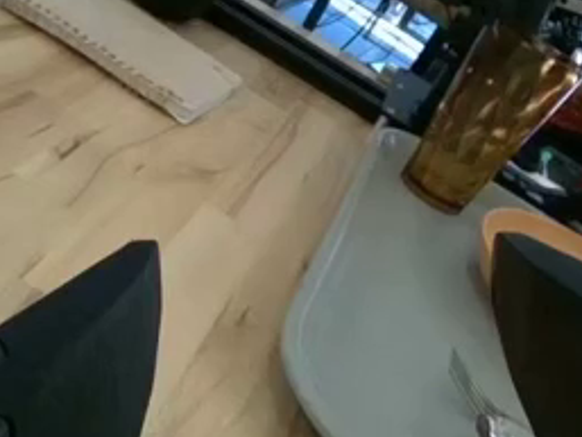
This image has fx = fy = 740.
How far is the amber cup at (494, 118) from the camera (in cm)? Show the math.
Actual span ≈ 16.4 cm
Endpoints: (443, 209), (537, 44)
Span in the image = sqrt((537 - 443)^2 + (209 - 44)^2) = 190 px
Depth = focal length * actual span / span in the image = 740 * 16.4 / 190 = 63.9 cm
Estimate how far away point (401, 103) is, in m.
0.774
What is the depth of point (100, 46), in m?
0.550
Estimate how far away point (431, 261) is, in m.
0.549
